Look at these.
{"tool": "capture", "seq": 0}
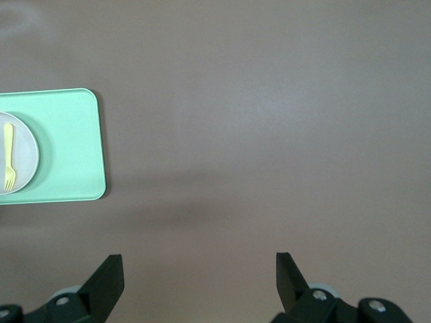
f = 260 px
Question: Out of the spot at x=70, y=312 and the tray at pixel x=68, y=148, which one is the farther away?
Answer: The more distant is the tray at pixel x=68, y=148.

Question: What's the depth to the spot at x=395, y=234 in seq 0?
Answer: It's 616mm away.

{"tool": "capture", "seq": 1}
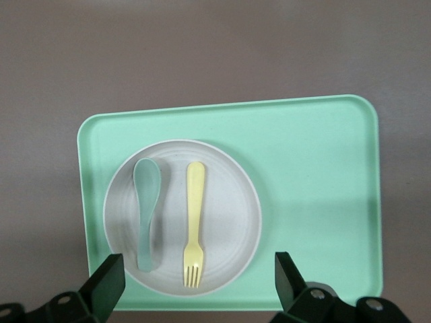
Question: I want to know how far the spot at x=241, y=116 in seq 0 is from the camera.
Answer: Maybe 601mm.

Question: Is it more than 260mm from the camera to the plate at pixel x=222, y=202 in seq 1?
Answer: yes

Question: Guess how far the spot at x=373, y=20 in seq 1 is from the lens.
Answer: Estimated at 310mm.

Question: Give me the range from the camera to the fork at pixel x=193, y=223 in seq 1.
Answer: The fork at pixel x=193, y=223 in seq 1 sits about 332mm away.

